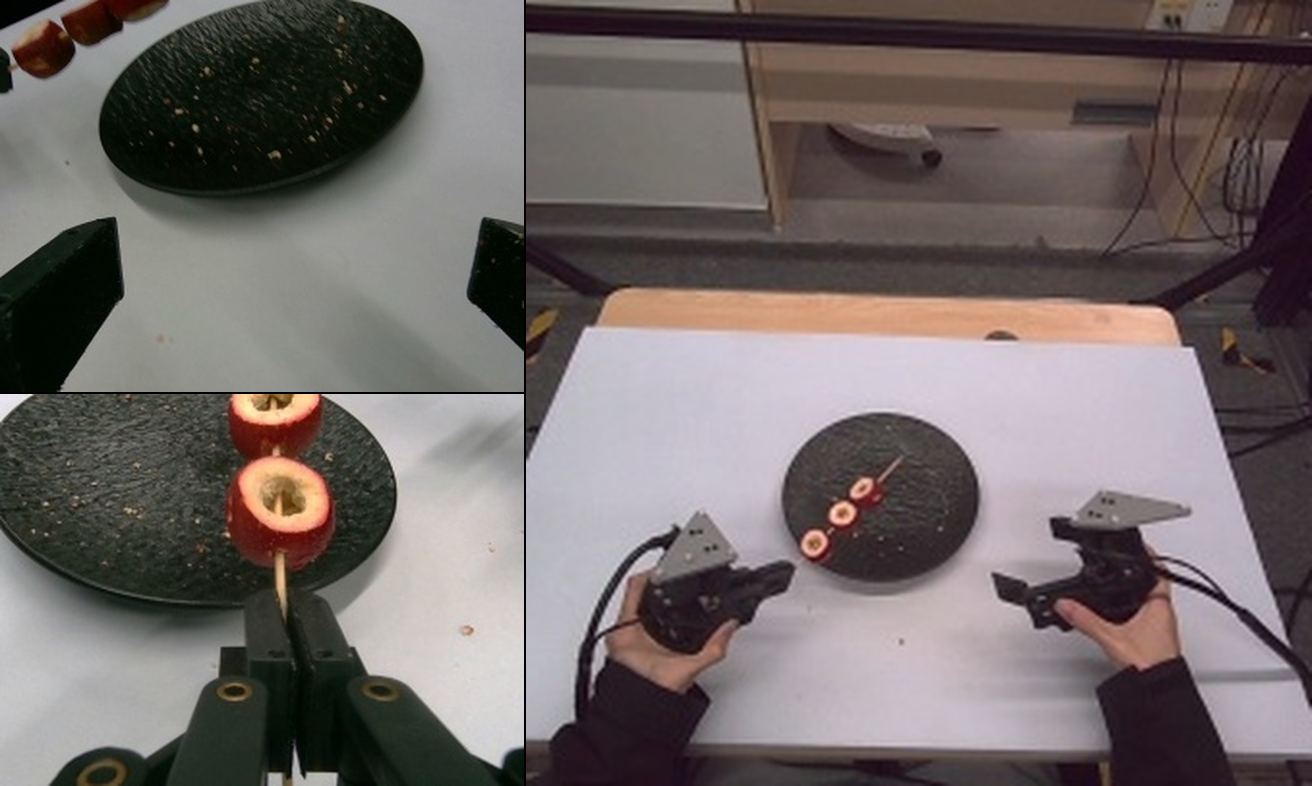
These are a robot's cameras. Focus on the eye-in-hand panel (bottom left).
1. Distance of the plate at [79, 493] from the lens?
The plate at [79, 493] appears at a camera distance of 20.1 centimeters.
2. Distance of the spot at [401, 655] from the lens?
The spot at [401, 655] appears at a camera distance of 18.6 centimeters.
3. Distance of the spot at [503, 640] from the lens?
The spot at [503, 640] appears at a camera distance of 20.0 centimeters.
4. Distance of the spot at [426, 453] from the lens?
The spot at [426, 453] appears at a camera distance of 29.8 centimeters.
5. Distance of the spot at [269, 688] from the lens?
The spot at [269, 688] appears at a camera distance of 7.8 centimeters.
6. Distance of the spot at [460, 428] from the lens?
The spot at [460, 428] appears at a camera distance of 32.8 centimeters.
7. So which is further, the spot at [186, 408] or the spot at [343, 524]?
Comparing how far the spot at [186, 408] and the spot at [343, 524] are from the camera, the farther is the spot at [186, 408].
